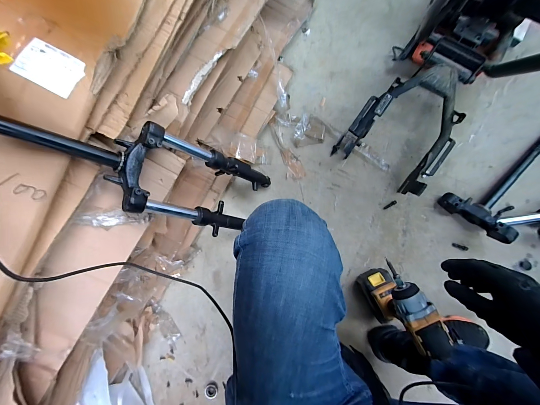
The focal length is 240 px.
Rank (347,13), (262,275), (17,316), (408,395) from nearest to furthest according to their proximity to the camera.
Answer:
(262,275)
(17,316)
(408,395)
(347,13)

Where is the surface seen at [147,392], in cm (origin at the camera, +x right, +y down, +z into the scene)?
(-34.9, 54.4, 68.4)

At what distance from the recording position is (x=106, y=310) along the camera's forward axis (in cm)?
58.2

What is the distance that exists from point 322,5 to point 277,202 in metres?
0.862

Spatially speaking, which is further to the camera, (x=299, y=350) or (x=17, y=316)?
(x=17, y=316)

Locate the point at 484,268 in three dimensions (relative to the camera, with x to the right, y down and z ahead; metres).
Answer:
(0.298, 0.092, 0.332)

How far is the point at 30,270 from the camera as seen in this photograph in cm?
40.8

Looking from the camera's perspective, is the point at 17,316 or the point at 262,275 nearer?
the point at 262,275

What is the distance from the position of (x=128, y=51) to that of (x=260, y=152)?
1.286ft

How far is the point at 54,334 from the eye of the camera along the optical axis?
479mm

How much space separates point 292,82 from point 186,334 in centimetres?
83.8

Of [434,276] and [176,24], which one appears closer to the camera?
[176,24]

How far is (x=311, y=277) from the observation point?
0.773ft

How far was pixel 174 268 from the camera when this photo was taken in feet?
2.234

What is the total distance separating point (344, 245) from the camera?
70.2 cm

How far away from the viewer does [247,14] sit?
0.555 metres

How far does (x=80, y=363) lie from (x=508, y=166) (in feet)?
4.148

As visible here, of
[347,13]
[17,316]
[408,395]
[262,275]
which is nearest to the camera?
[262,275]

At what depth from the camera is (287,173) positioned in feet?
2.392

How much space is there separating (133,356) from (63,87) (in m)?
0.660

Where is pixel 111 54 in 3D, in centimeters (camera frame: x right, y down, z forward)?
(-27.7, -25.9, 41.8)

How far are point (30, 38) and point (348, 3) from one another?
0.874m

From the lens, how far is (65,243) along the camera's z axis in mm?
460
